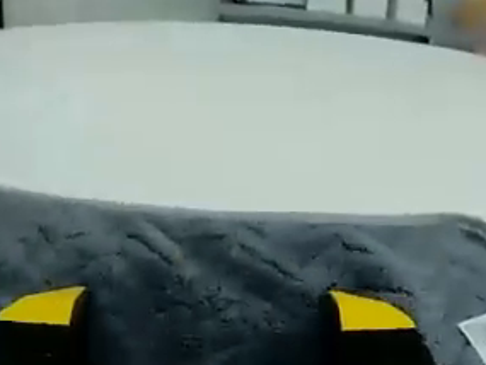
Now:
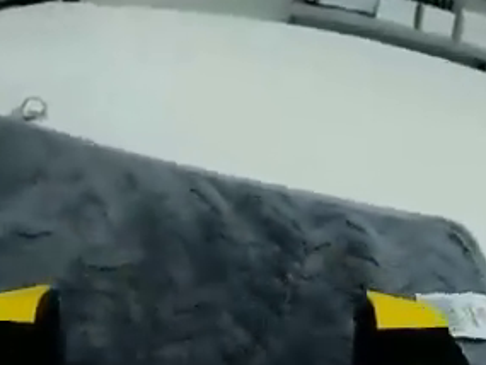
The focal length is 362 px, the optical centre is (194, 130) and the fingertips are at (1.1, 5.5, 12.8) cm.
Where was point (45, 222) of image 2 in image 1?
out of view
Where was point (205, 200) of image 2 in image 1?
[150, 248]
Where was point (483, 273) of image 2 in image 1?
out of view
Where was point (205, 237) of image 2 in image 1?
[154, 299]
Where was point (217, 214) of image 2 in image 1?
[169, 265]
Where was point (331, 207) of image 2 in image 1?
[313, 228]
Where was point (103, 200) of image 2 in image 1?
[7, 268]
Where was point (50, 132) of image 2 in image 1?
out of view
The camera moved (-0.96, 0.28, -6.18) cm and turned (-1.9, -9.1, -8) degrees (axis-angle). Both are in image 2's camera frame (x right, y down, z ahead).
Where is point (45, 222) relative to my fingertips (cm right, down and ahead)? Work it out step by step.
In image 1: out of view, so can't triangulate
Depth: about 18.1 cm
Right of the camera: about -8.2 cm
Down from the camera: about 5.0 cm
Offset = (right, down, depth) - fingertips = (-8.2, 5.0, 18.1) - (1.1, 5.5, 12.8) = (-9.3, -0.5, 5.3) cm
Between the fingers? no
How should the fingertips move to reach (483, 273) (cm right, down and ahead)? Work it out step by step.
In image 1: out of view, so can't triangulate
Depth: about 14.8 cm
Right of the camera: about 16.8 cm
Down from the camera: about 8.3 cm
Offset = (right, down, depth) - fingertips = (16.8, 8.3, 14.8) - (1.1, 5.5, 12.8) = (15.7, 2.8, 2.0) cm
Between the fingers? no
